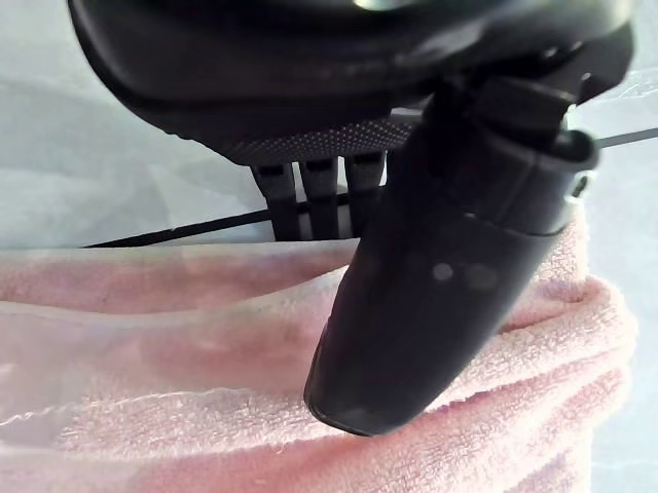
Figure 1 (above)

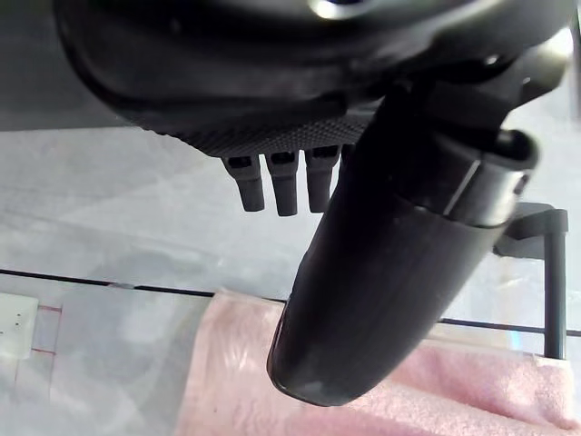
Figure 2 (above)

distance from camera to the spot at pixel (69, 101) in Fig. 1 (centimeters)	17
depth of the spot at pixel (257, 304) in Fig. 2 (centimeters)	29
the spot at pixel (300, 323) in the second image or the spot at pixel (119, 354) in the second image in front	spot at pixel (300, 323) in the second image
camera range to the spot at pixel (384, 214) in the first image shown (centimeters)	6
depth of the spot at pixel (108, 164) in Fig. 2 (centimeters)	40
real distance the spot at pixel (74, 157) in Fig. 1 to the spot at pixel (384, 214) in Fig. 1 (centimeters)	20
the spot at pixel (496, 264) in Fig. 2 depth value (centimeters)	31
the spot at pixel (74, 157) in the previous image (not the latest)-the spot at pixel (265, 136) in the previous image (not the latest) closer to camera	spot at pixel (265, 136) in the previous image (not the latest)
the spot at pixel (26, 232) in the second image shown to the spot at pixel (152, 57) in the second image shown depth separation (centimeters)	37
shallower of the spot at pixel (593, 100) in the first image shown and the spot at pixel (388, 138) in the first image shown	spot at pixel (388, 138) in the first image shown
